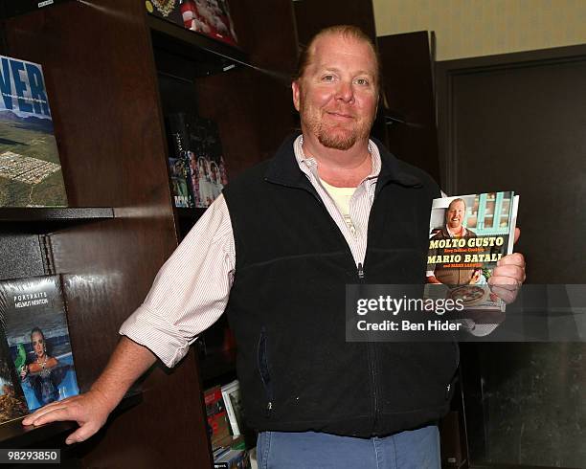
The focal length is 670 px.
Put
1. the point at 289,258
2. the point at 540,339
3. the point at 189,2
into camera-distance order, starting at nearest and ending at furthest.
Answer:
the point at 289,258 → the point at 189,2 → the point at 540,339

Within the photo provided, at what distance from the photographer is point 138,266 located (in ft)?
5.31

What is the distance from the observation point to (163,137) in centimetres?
155

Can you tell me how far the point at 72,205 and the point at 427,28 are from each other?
2643 millimetres

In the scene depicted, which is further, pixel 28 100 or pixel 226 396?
pixel 226 396

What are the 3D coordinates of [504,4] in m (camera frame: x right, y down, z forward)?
(1.13, -1.24, 3.60)

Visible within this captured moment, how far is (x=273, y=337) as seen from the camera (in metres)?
1.52

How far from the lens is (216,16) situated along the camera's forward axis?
2086mm

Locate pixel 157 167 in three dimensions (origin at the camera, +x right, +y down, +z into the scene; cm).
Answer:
(-32, -16, 157)

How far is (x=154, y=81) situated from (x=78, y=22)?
10.8 inches

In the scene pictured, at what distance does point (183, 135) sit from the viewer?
1936mm

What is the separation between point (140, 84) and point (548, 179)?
2.72 meters

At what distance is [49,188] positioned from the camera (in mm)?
1622

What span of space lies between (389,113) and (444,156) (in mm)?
923

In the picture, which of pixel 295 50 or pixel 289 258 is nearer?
pixel 289 258

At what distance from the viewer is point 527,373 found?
3529 millimetres

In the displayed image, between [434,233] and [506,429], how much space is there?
7.70ft

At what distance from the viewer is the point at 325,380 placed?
1482 millimetres

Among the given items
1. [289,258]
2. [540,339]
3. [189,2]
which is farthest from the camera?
[540,339]

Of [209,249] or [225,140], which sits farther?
[225,140]

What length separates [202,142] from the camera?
202cm

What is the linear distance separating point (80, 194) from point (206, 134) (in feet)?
1.65

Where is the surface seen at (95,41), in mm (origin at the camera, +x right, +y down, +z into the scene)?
(-477, -466, 1617)
